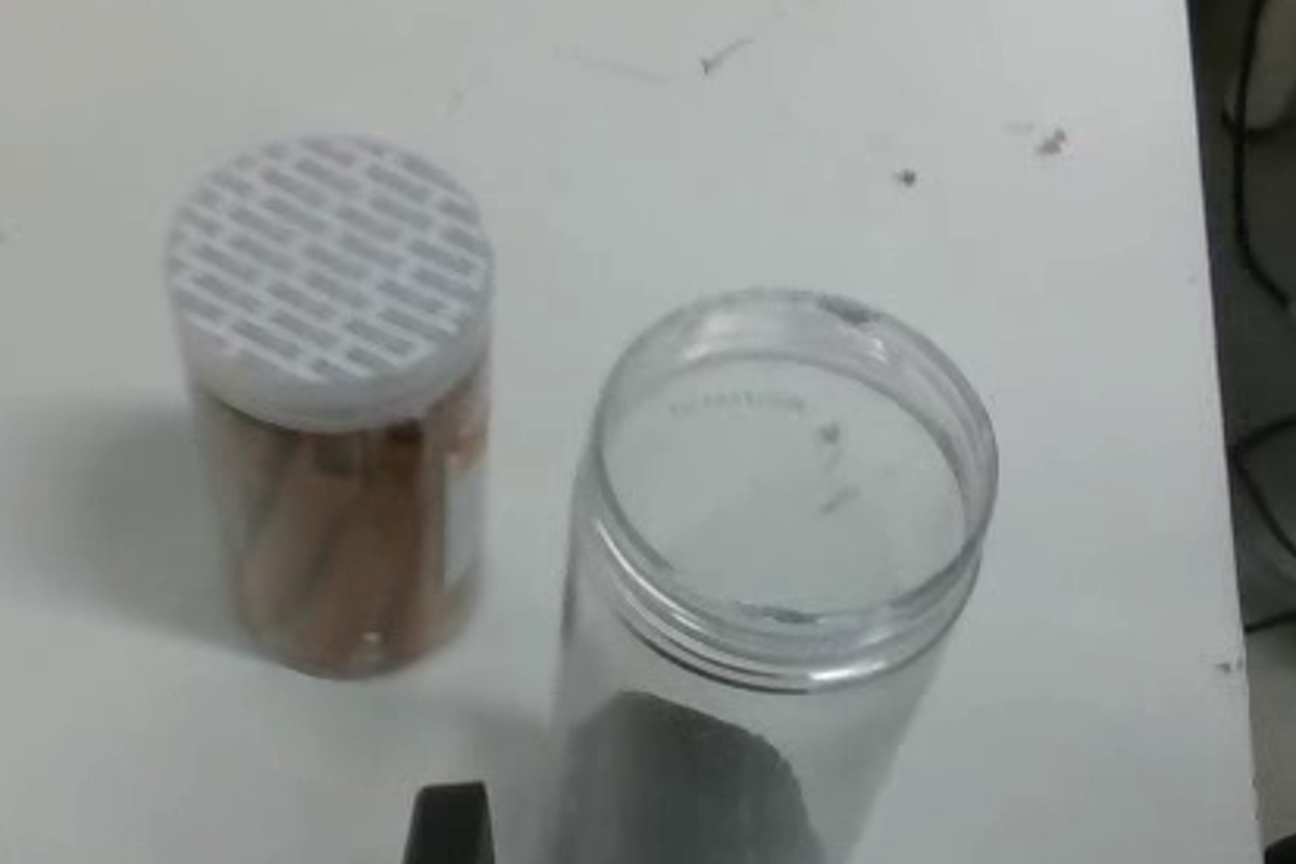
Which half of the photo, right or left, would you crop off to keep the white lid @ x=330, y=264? right
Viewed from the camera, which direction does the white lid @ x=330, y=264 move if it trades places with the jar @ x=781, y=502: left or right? right
